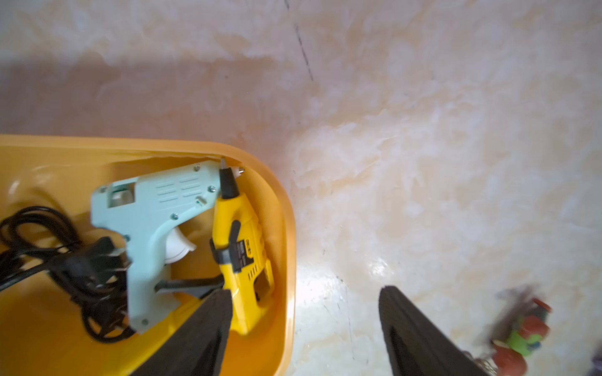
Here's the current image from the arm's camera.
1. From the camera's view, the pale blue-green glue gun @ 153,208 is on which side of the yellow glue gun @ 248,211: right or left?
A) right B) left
B)
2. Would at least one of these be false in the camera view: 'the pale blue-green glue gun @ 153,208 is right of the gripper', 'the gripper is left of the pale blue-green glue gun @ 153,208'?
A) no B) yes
B)
